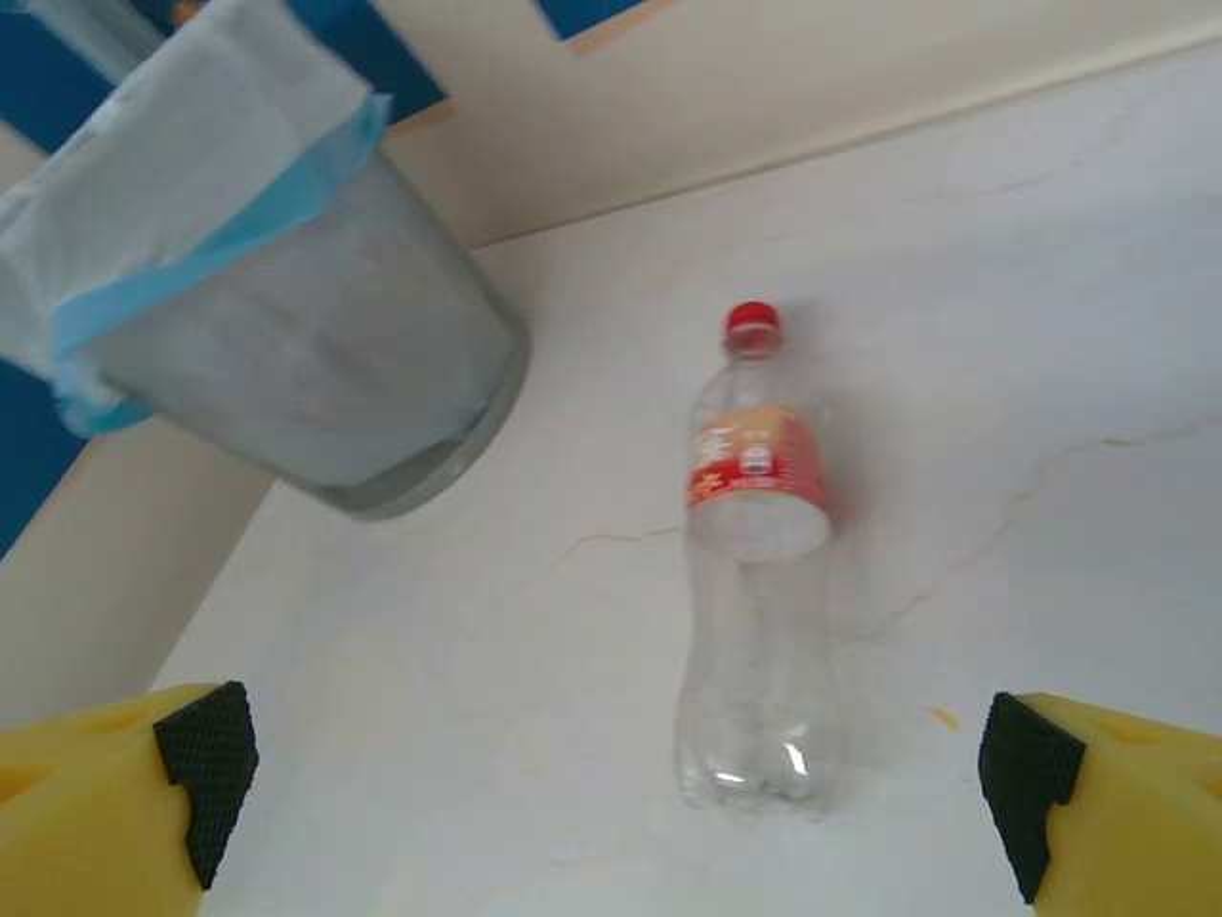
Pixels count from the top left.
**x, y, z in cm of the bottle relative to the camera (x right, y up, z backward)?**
(6.8, -5.2, -33.5)

